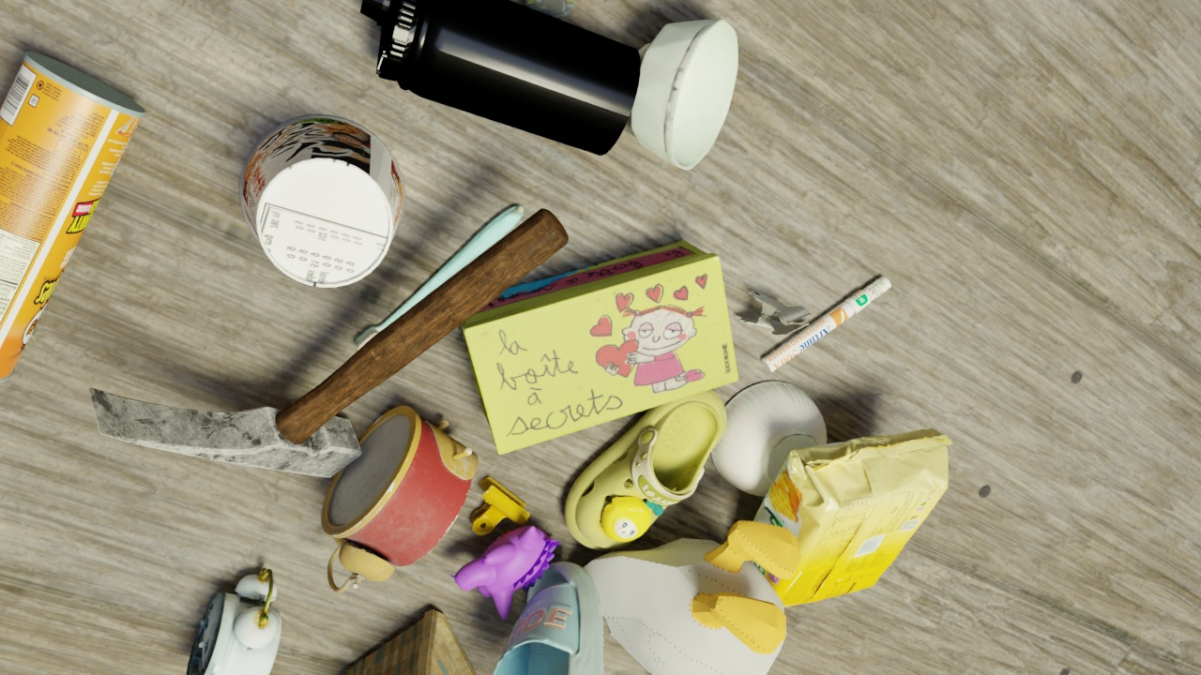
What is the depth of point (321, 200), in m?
0.557
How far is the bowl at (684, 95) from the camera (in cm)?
68.5
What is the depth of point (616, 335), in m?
0.696
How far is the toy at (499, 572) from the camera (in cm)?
78.4
